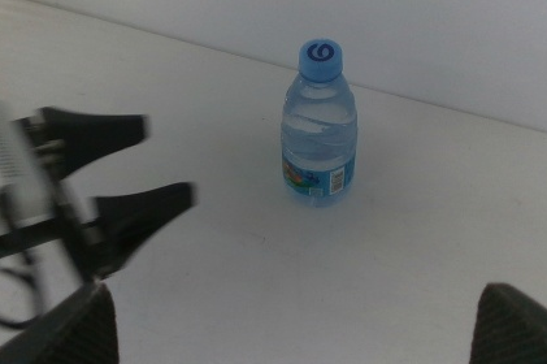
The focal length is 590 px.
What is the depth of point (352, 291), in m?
0.49
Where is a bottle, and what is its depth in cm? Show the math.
Position in the image: (318, 128)
Edges: (282, 122), (356, 122)
Span in the image = 356 − 282 = 74 px
Physical span ≈ 5.8 cm
Distance from the camera = focal length × physical span ÷ span in the image = 590 × 5.8 ÷ 74 = 46.2 cm
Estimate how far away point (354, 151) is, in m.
0.48
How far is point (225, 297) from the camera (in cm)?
49.3
